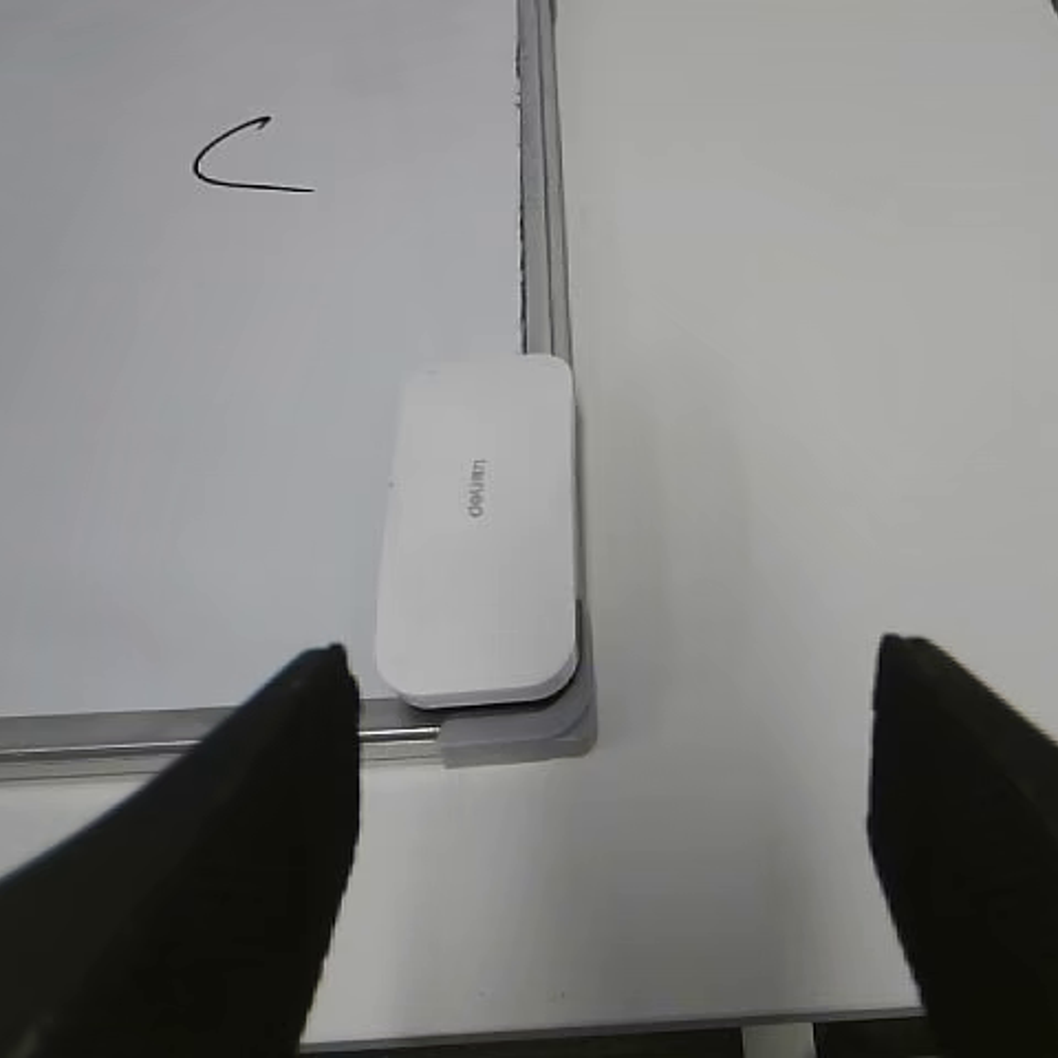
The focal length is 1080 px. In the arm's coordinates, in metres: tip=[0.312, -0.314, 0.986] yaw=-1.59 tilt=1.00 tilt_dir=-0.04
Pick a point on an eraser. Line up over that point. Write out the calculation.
Eraser: at (479, 532)
Where the gripper would land: (579, 996)
Error right in the image ≈ -0.031 m
Error up in the image ≈ 0.123 m
Image right, in the arm's axes = (cos(yaw), sin(yaw)) = (cos(-1.59), sin(-1.59)) = (-0.019, -1.000)
Image up, in the arm's axes = (-sin(yaw), cos(yaw)) = (1.000, -0.019)
Move = error right × image right + error up × image up = -0.031 × (-0.019, -1.000) + 0.123 × (1.000, -0.019) = (0.124, 0.029) m
New position = tip + move = (0.312, -0.314) + (0.124, 0.029) = (0.436, -0.285) m
Distance to move = √(0.124² + 0.029²) = 0.127 m
Already lined up (within 0.02 m)? 0.127 ≥ 0.02, so no
